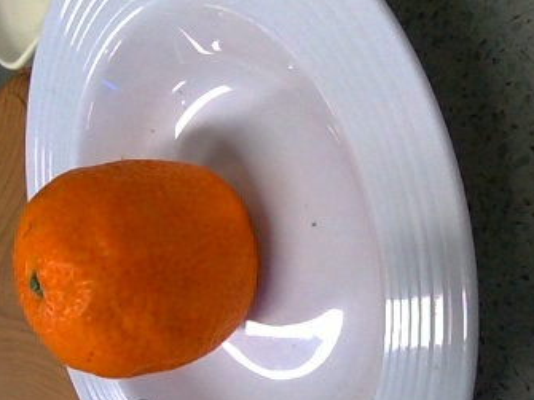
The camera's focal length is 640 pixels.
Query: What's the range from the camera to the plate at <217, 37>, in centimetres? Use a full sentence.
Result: The plate at <217, 37> lies at roughly 18.8 cm from the camera.
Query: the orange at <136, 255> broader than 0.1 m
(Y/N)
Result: N
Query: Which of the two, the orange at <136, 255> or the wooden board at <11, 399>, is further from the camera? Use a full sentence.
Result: Given the orange at <136, 255> and the wooden board at <11, 399>, the farther one from the lens is the wooden board.
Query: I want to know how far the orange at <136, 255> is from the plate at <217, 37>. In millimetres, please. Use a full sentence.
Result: The orange at <136, 255> and the plate at <217, 37> are 70 mm apart.
